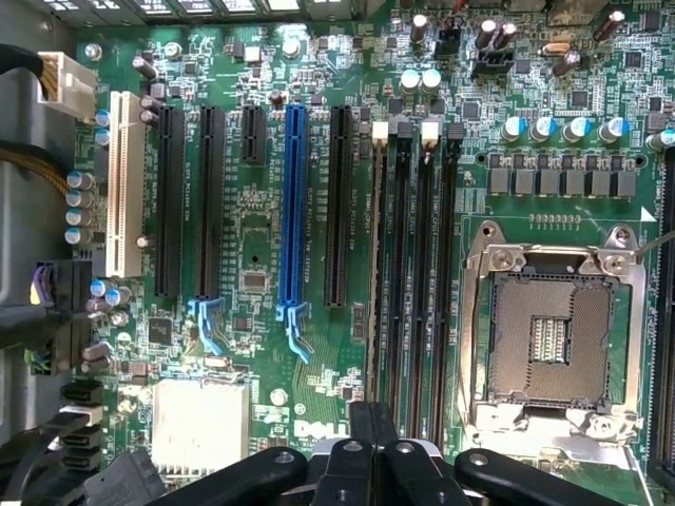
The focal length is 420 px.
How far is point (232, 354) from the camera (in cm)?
20.2
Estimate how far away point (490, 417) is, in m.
0.183
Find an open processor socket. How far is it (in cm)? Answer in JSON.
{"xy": [548, 328], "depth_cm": 18.3}
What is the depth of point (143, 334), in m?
0.207
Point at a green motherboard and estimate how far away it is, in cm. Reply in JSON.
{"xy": [254, 242], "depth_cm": 19.9}
